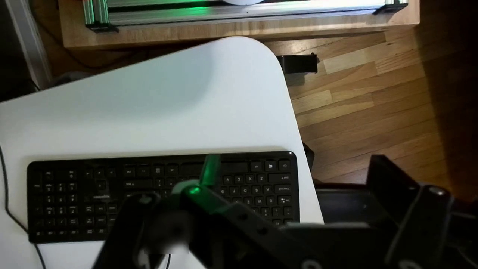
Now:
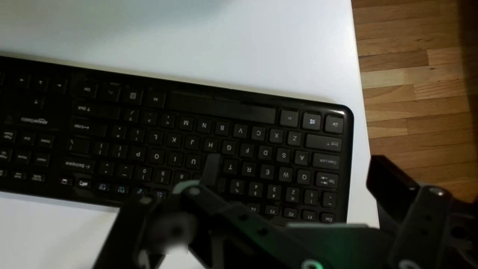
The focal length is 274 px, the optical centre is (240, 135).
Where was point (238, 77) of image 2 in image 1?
[220, 143]
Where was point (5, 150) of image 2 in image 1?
[89, 217]
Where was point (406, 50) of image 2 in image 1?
[365, 31]
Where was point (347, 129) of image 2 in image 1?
[293, 165]
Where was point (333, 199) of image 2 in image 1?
[289, 210]
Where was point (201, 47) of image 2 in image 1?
[193, 128]
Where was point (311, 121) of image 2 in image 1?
[270, 165]
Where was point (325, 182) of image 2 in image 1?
[283, 201]
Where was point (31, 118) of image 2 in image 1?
[99, 196]
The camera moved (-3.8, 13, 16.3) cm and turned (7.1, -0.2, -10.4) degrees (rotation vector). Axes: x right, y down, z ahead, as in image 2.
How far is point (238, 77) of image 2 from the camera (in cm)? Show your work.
In image 1: (220, 143)
Lens distortion: small
Without the rotation = (220, 143) rotated by (-7.1, 0.2, 10.4) degrees = (217, 173)
Disparity in y = 173 - 77 = 96 px
Pixels from centre = 173 - 135 = 38 px
Depth = (focal length * move down - pixels from centre * move ahead) / disparity = (274 * 13 - 38 * 16.3) / 96 = (3562 - 619.4) / 96 = 2942.6 / 96 = 30.7 cm
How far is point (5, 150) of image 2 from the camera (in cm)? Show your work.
In image 1: (89, 217)
Lens distortion: small
Without the rotation = (89, 217) rotated by (-7.1, 0.2, 10.4) degrees = (68, 225)
Disparity in y = 225 - 150 = 75 px
Pixels from centre = 225 - 135 = 90 px
Depth = (focal length * move down - pixels from centre * move ahead) / disparity = (274 * 13 - 90 * 16.3) / 75 = (3562 - 1467) / 75 = 2095 / 75 = 27.9 cm
